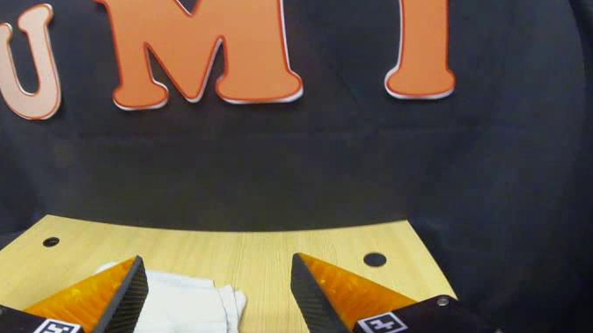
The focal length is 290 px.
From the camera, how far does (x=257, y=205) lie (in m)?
0.642

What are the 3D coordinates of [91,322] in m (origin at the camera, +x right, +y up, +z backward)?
(-0.068, -0.071, -0.068)

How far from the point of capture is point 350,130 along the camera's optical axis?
545 millimetres

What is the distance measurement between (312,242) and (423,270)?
0.283 m

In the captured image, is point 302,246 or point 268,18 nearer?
point 268,18

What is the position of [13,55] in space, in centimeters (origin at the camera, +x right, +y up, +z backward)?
(-60.0, 27.3, -33.0)

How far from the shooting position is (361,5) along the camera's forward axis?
39.4 cm

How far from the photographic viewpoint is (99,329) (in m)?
0.067

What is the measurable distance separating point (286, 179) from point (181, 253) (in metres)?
0.316

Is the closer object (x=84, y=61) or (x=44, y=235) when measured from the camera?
(x=84, y=61)

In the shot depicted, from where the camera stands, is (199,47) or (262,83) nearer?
(199,47)

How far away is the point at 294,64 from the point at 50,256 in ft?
2.576

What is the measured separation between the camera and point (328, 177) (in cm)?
61.3

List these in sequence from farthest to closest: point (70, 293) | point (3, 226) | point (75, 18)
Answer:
point (3, 226) > point (75, 18) > point (70, 293)

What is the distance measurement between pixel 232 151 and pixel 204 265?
11.71 inches

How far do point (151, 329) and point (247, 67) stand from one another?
1.749ft

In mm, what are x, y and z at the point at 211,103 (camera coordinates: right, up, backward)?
(-149, 129, -473)

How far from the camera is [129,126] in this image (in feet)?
1.577

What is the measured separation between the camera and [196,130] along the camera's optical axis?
19.88 inches

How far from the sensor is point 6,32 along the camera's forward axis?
29.0cm

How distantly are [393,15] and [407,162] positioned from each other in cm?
35.5

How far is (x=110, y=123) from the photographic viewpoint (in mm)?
469

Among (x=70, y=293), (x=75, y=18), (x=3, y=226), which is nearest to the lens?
(x=70, y=293)
